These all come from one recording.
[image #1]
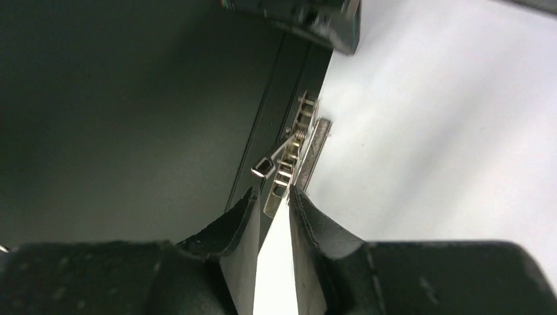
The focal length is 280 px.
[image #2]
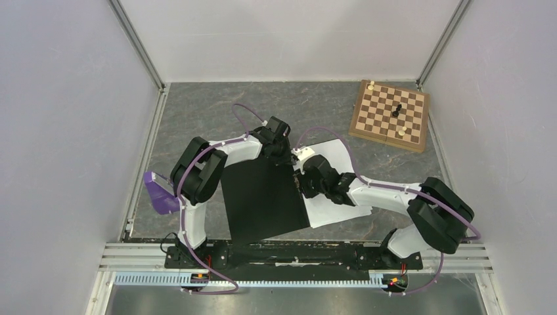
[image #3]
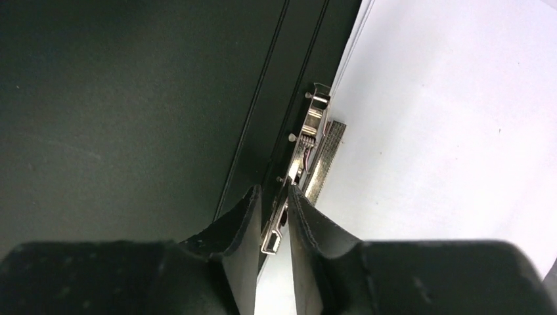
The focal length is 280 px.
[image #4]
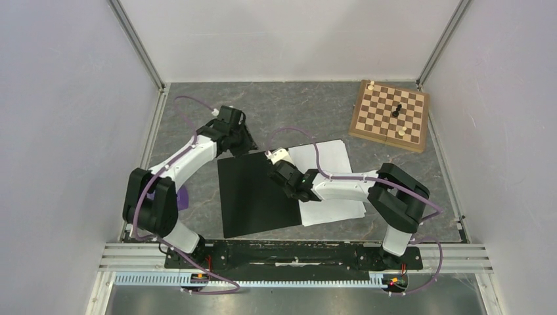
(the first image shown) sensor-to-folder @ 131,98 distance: 223 mm.
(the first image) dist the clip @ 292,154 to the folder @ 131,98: 135 mm.
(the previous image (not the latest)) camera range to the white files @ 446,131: 177 mm.
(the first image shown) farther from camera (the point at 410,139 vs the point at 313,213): The point at 410,139.
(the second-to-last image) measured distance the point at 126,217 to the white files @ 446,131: 197 mm.
